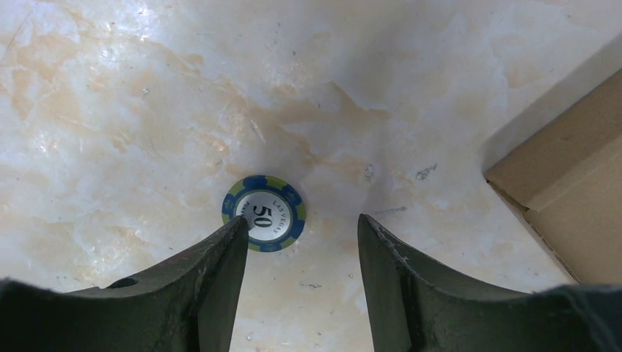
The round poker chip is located 2.2 cm from the end effector's fingertips.
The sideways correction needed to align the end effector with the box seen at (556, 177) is 9.0 cm right.
